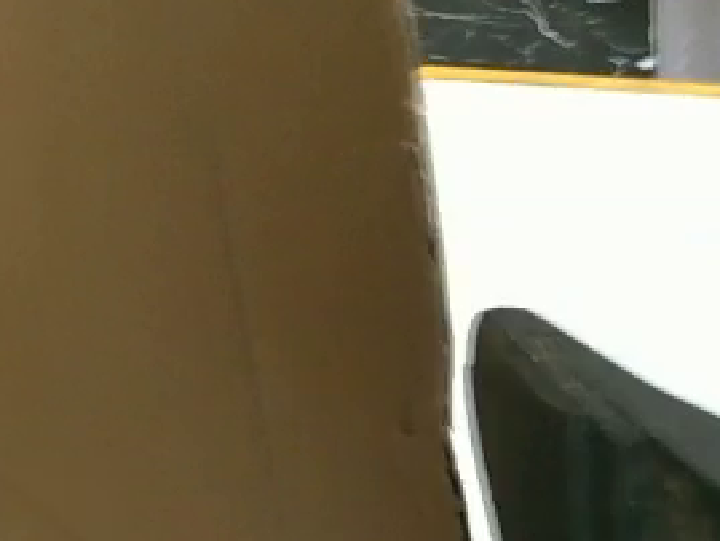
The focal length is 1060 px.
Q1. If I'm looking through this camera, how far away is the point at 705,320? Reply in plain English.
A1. Around 46.8 cm.

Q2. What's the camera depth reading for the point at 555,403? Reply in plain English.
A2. Close to 11.5 cm.

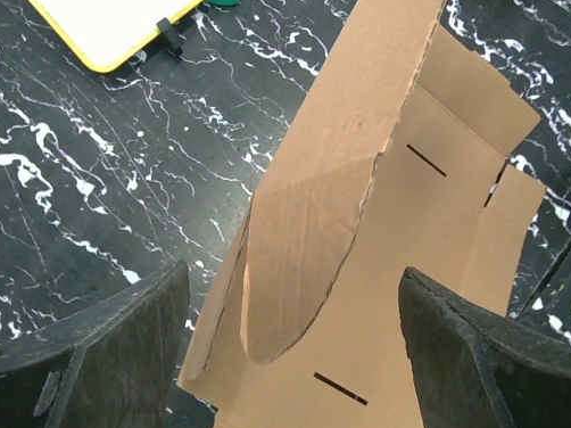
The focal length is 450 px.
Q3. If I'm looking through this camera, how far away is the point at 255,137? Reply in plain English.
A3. Around 49.2 cm.

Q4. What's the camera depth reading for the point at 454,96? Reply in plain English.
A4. Close to 48.1 cm.

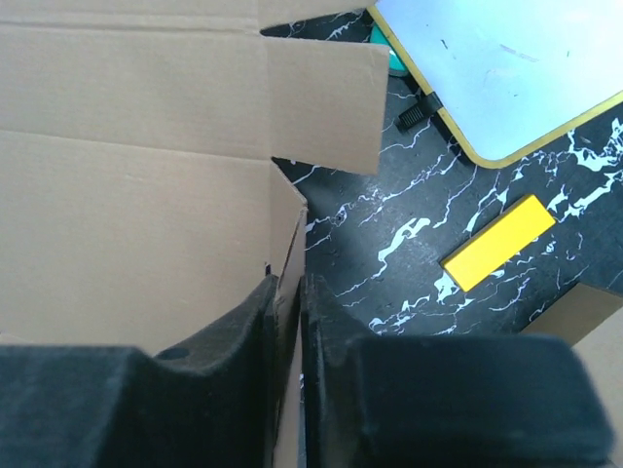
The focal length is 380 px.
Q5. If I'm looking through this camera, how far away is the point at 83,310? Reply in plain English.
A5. Around 31.1 cm.

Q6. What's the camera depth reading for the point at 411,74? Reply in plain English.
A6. Close to 30.0 cm.

